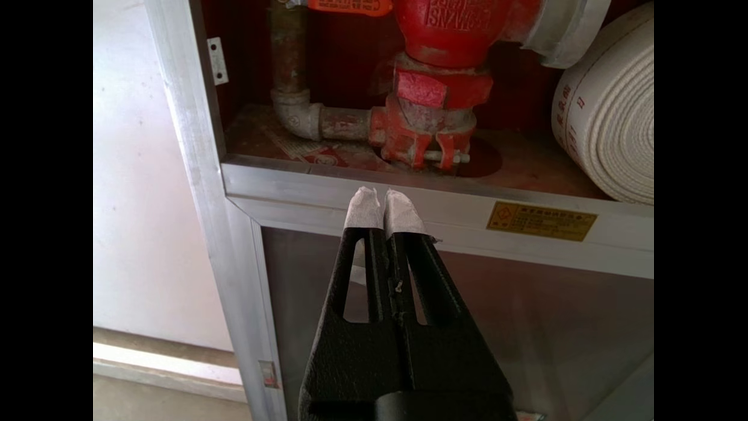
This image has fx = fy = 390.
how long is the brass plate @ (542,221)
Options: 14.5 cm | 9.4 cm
9.4 cm
